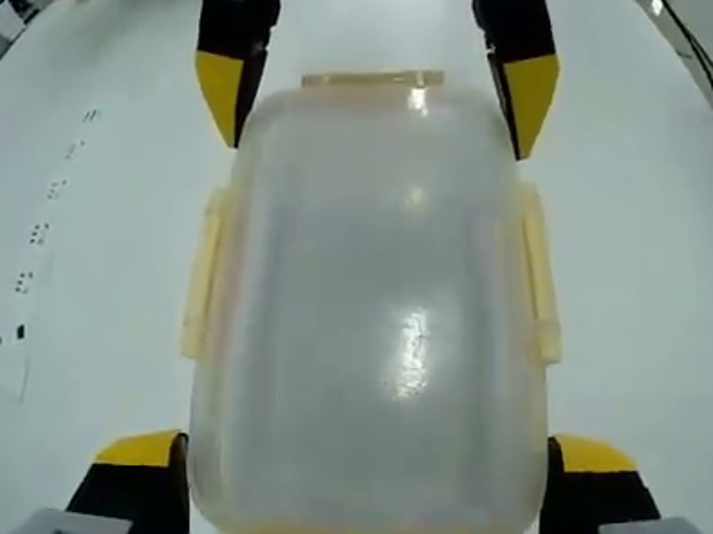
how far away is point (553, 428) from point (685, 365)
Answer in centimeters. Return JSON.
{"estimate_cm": 9.6}

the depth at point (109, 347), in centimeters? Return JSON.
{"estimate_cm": 19.5}

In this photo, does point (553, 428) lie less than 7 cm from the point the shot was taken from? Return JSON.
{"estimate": false}

